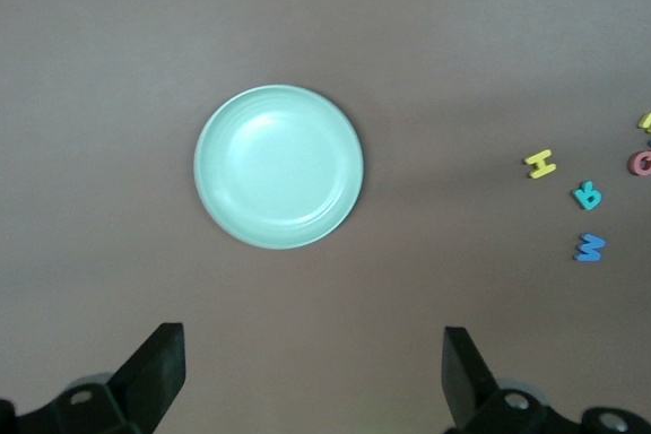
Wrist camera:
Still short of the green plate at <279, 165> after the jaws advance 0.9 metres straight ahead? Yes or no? no
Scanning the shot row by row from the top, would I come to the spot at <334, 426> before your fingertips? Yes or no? no
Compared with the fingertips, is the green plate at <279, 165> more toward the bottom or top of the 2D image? top
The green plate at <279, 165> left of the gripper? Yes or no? yes
